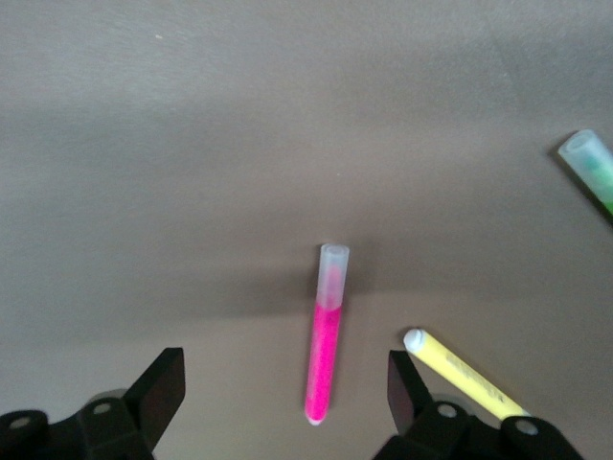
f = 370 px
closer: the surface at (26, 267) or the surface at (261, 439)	the surface at (26, 267)
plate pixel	no plate in this image
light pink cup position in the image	not in this picture
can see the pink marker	yep
